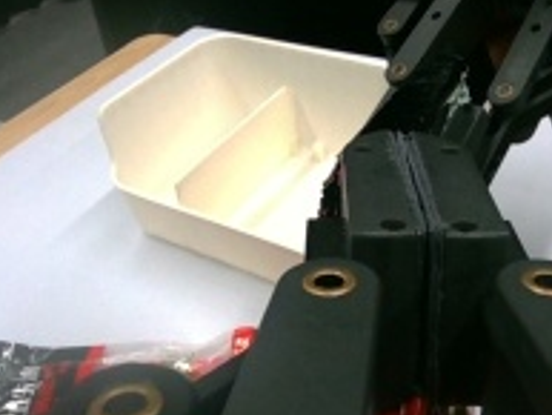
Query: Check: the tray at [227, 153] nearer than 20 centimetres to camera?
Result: No
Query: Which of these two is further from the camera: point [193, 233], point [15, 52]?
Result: Point [15, 52]
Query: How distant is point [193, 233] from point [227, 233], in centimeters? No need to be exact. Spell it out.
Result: Four centimetres
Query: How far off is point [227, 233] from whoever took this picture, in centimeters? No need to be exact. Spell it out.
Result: Thirty-eight centimetres
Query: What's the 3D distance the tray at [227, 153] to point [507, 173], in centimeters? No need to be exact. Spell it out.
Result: Twenty-one centimetres
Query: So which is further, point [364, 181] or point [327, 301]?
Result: Point [364, 181]
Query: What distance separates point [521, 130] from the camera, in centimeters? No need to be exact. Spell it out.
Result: Eighteen centimetres
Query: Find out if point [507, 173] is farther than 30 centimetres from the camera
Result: Yes
